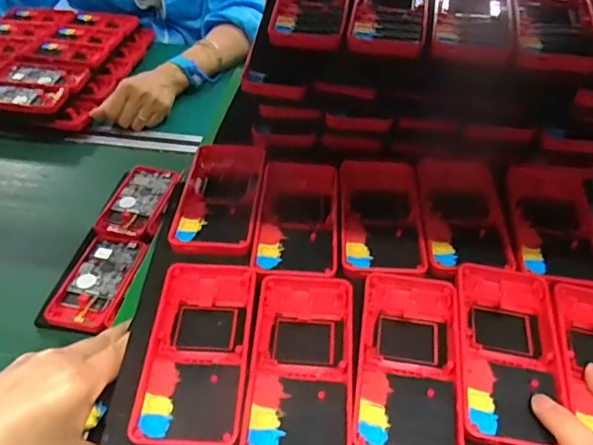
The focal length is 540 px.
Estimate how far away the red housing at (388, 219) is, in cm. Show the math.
Edges: (384, 162), (385, 272)
Actual size ≈ 8.7 cm
Size in pixels = √((385 − 384)² + (272 − 162)²) = 110 px
Depth = focal length × actual size / size in pixels = 540 × 8.7 / 110 = 42.7 cm
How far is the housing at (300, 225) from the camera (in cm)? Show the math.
Edges: (297, 163), (298, 274)
Actual size ≈ 8.7 cm
Size in pixels = √((298 − 297)² + (274 − 163)²) = 111 px
Depth = focal length × actual size / size in pixels = 540 × 8.7 / 111 = 42.3 cm
